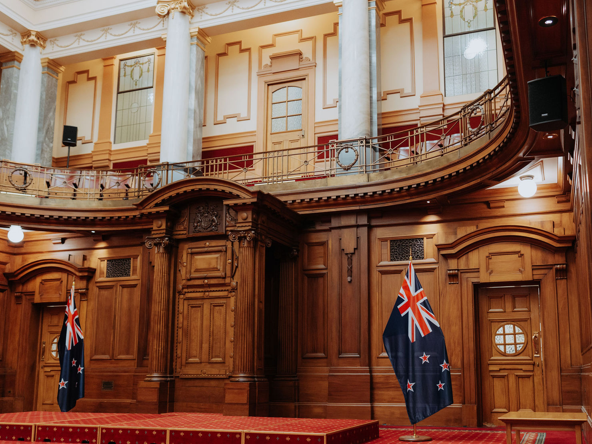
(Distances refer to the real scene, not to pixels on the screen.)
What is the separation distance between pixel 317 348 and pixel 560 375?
3.63m

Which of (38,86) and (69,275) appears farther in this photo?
(38,86)

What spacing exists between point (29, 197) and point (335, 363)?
6.42 meters

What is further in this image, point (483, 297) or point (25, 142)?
point (25, 142)

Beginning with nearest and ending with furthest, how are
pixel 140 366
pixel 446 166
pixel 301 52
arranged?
pixel 446 166
pixel 140 366
pixel 301 52

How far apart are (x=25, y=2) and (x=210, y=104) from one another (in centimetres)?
492

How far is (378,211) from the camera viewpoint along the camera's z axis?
10.4 m

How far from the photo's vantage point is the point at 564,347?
882 centimetres

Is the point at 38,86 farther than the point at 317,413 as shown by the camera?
Yes

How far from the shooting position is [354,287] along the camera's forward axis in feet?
33.4

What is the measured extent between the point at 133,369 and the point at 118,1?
8.25 meters

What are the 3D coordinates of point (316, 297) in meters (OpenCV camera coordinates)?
(0.33, 1.23, 10.49)

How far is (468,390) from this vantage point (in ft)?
30.4

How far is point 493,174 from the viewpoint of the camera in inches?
340

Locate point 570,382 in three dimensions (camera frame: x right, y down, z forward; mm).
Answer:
(3734, 2187, 8672)

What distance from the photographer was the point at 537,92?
16.7 feet

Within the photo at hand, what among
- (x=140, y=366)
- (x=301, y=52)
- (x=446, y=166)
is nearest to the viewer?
(x=446, y=166)

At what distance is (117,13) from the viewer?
1444 cm

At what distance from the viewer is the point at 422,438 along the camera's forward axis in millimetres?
7566

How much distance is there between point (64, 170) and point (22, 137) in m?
1.64

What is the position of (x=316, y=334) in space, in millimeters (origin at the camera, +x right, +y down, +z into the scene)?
(328, 1822, 10347)

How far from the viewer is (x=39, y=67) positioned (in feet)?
49.2

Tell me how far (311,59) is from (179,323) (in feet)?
22.0
